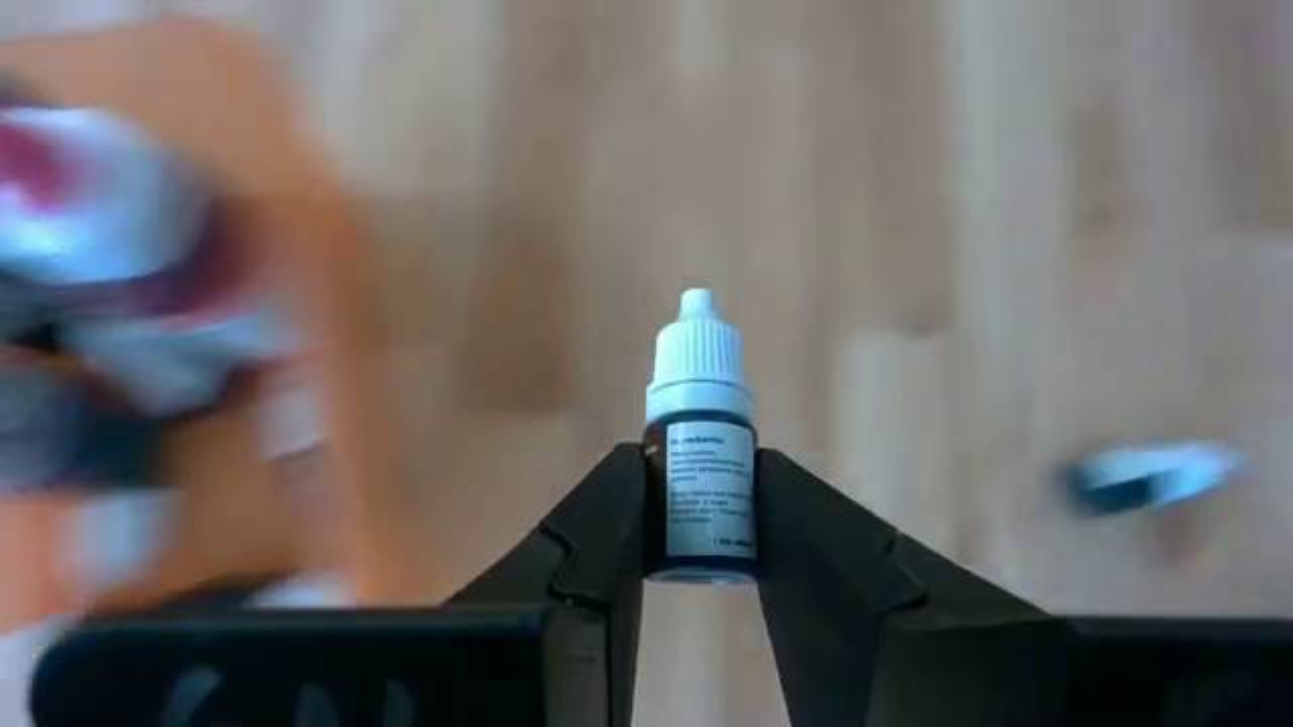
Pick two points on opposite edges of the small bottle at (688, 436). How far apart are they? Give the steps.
True size ≈ 1.6 cm
Edge pixels: (645, 436), (754, 436)
Size in the image = 754 - 645 = 109 px
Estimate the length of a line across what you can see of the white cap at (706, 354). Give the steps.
True size ≈ 1.4 cm
Edge pixels: (655, 356), (740, 353)
Size in the image = sqrt((740 - 655)^2 + (356 - 353)^2) = 85 px
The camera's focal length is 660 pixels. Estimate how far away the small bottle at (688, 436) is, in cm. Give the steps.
Depth = focal length * true size / size in the image = 660 * 1.6 / 109 = 9.7 cm
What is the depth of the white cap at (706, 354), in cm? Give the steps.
Depth = focal length * true size / size in the image = 660 * 1.4 / 85 = 10.9 cm
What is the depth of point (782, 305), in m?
0.219
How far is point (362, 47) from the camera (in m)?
0.227
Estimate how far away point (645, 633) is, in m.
0.196
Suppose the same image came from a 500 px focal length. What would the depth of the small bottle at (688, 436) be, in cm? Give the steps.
Depth = focal length * true size / size in the image = 500 * 1.6 / 109 = 7.3 cm
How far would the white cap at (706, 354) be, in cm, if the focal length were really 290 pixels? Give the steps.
Depth = focal length * true size / size in the image = 290 * 1.4 / 85 = 4.8 cm
